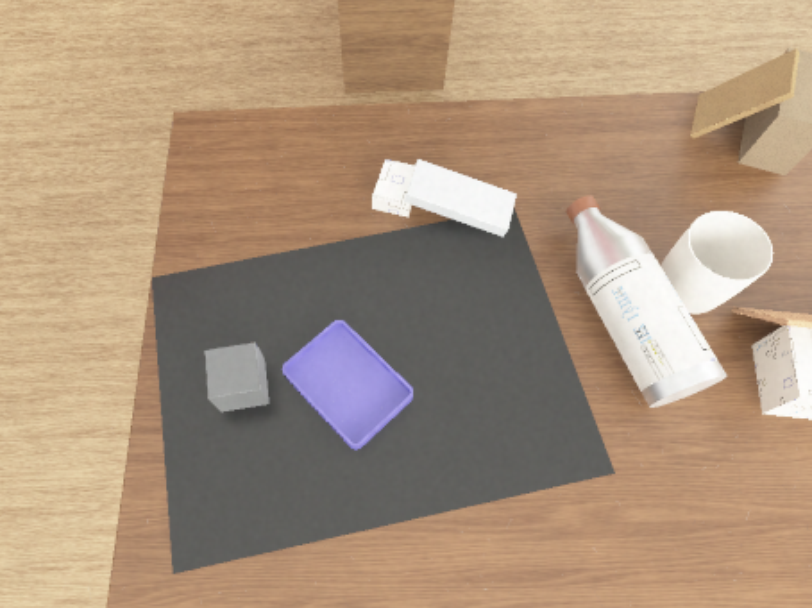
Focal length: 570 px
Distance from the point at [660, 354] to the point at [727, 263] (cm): 16.3
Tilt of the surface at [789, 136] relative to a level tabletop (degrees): 90
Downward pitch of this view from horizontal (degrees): 64
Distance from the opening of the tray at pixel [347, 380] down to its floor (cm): 1.0
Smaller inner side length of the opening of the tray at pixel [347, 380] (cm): 7.4
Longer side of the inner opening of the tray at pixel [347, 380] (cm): 10.3
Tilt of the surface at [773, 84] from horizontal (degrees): 54
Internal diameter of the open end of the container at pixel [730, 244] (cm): 7.2
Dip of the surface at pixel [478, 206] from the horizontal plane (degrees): 11
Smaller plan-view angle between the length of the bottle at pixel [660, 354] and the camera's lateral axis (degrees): 70
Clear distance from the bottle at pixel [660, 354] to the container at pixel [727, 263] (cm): 1.2
